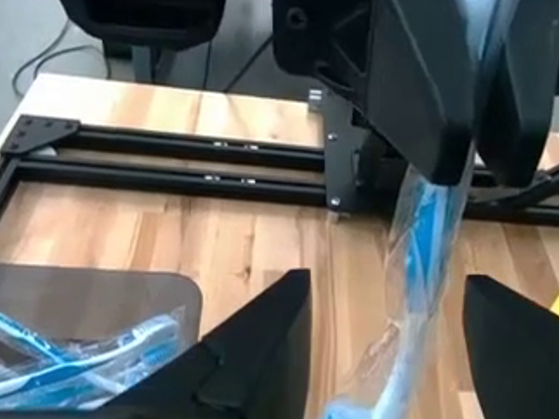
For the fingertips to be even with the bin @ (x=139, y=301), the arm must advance 26 cm.
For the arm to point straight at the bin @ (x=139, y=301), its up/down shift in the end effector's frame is 14 cm down.
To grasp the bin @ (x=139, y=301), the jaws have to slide left.
